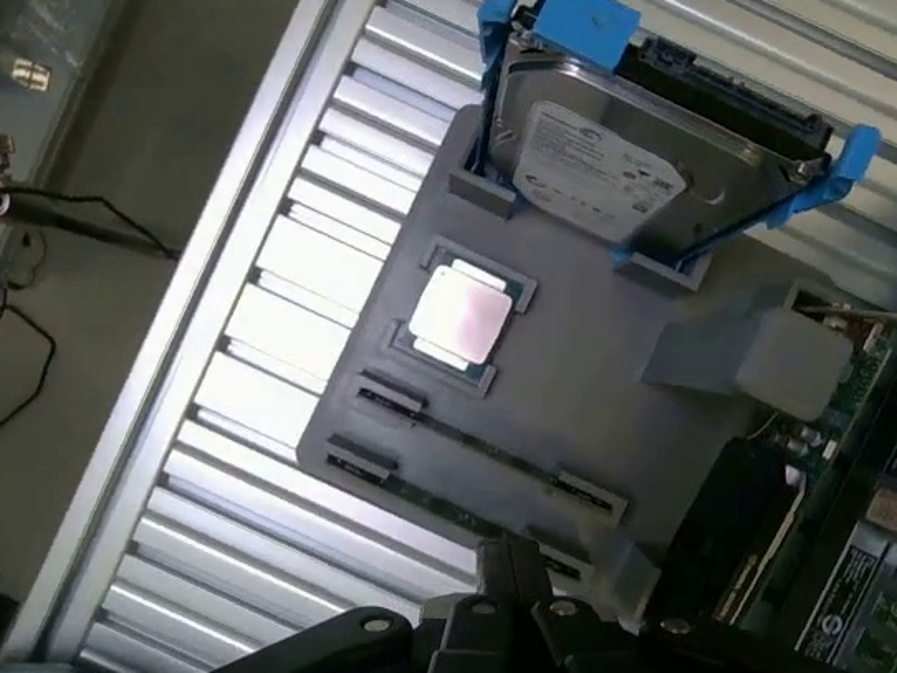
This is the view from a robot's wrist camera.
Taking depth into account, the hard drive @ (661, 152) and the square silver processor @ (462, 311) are 134 millimeters apart.
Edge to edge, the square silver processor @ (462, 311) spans 43 millimeters.
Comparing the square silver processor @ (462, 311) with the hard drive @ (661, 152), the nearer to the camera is the hard drive.
